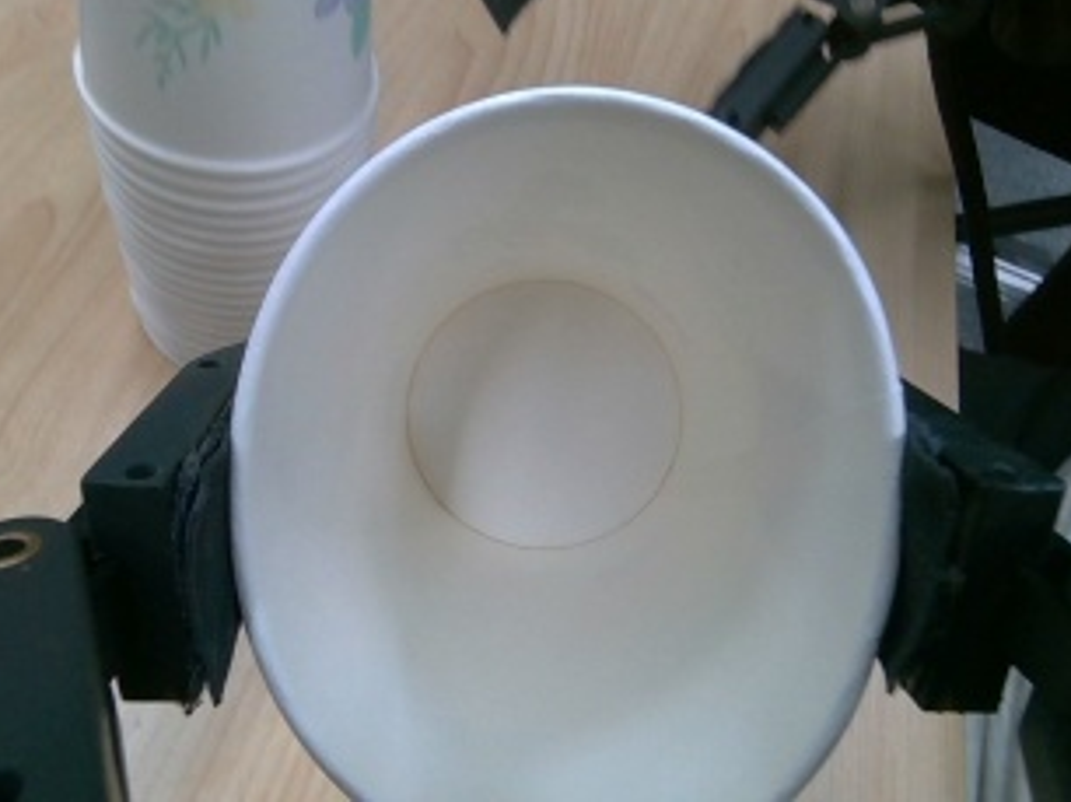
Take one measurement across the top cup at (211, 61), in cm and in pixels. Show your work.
Real size ≈ 6.2 cm
Edge pixels: (85, 61), (372, 61)
Size in the image = 372 − 85 = 287 px
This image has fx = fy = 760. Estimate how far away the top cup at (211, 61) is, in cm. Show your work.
Depth = focal length × real size / size in the image = 760 × 6.2 / 287 = 16.4 cm
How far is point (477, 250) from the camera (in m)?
0.106
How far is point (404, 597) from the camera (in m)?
0.101
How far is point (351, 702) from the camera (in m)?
0.082
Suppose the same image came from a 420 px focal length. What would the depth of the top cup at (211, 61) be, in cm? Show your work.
Depth = focal length × real size / size in the image = 420 × 6.2 / 287 = 9.1 cm
